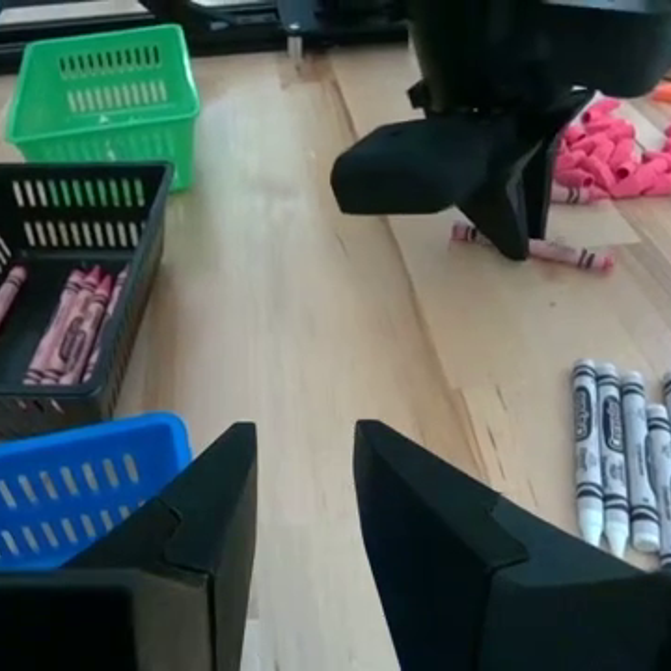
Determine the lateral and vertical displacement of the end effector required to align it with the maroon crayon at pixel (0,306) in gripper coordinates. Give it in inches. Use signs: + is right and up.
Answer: (-5.6, -1.5)
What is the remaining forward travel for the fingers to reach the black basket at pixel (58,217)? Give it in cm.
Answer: 24.3
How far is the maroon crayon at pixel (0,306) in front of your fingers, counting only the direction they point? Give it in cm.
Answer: 20.2
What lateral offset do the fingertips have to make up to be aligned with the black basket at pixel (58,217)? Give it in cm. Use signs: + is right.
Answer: -12.0
